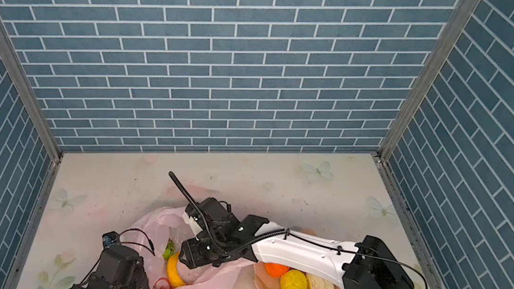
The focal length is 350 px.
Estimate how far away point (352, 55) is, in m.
0.98
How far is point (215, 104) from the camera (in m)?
1.11
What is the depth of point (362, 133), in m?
1.21
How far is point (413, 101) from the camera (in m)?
1.08
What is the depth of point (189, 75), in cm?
103.3
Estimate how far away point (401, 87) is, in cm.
106.6
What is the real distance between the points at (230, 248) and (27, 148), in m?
0.79
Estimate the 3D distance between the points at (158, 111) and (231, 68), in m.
0.28
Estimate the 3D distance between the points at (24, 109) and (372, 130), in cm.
115.7
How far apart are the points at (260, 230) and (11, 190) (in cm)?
75.8
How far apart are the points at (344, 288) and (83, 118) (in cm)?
97.6
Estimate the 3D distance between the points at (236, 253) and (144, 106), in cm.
65.7
